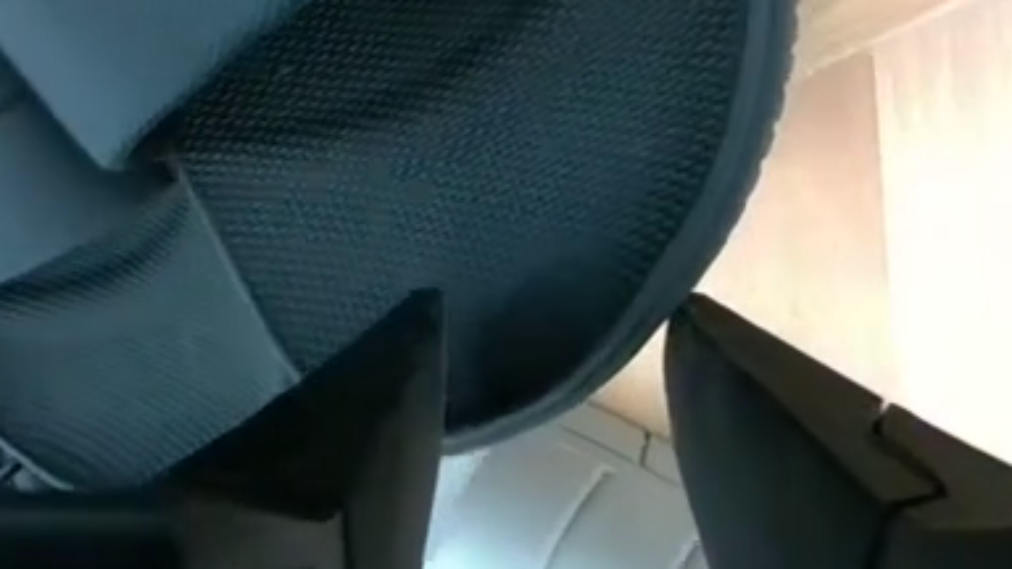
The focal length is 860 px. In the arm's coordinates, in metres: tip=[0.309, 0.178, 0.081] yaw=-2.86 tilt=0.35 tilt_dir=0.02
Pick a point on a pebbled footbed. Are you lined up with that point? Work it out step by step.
Pebbled footbed: at (451, 148)
Spot straight below the gripper: (586, 287)
Error right in the picture ≈ -0.021 m
Error up in the picture ≈ 0.018 m
Picture right, in the arm's axes = (cos(yaw), sin(yaw)) = (cos(-2.86), sin(-2.86)) = (-0.961, -0.278)
Picture up, in the arm's axes = (-sin(yaw), cos(yaw)) = (0.278, -0.961)
Move = error right × picture right + error up × picture up = -0.021 × (-0.961, -0.278) + 0.018 × (0.278, -0.961) = (0.025, -0.011) m
Target = tip + move = (0.309, 0.178) + (0.025, -0.011) = (0.334, 0.167) m
Distance to move = √(0.025² + (-0.011)²) = 0.027 m
Lined up (within 0.02 m)? 0.027 ≥ 0.02, so no
